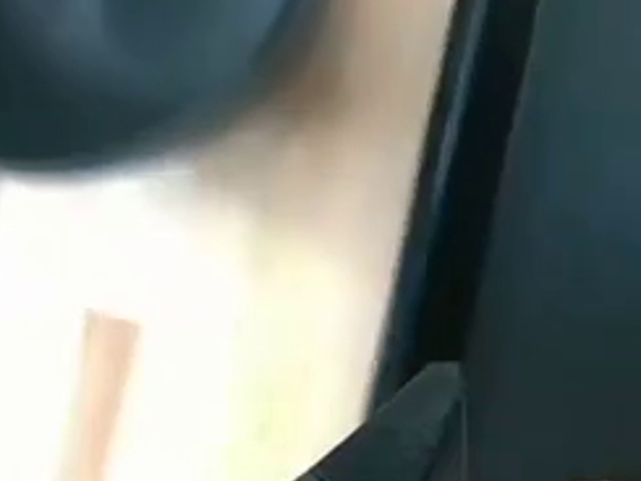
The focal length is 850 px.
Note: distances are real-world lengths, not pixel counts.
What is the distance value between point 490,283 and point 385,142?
5.8 centimetres

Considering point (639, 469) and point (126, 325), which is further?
point (126, 325)

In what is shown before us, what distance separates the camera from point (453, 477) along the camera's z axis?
0.295ft

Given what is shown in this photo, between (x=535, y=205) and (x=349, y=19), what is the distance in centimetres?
9.0

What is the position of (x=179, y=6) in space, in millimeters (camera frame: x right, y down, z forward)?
(-46, -79, 301)

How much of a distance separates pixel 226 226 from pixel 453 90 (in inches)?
3.79

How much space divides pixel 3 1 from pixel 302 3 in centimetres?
11.4

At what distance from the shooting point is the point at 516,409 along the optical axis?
0.256 metres

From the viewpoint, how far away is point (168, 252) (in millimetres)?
308

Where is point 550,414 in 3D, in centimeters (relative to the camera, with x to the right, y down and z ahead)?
(7.1, 5.4, 25.2)

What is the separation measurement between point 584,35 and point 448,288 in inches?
3.53

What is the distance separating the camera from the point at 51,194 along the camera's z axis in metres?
0.328

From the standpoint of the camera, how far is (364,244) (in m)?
0.280

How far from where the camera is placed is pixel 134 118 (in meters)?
0.285

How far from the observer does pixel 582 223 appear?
251 mm

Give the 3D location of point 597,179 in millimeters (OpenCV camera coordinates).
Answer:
(85, -19, 250)

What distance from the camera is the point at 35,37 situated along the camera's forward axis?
29.5 centimetres

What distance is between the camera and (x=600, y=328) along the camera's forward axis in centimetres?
24.8

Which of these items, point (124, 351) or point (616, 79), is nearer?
point (616, 79)

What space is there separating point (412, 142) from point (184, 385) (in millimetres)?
114
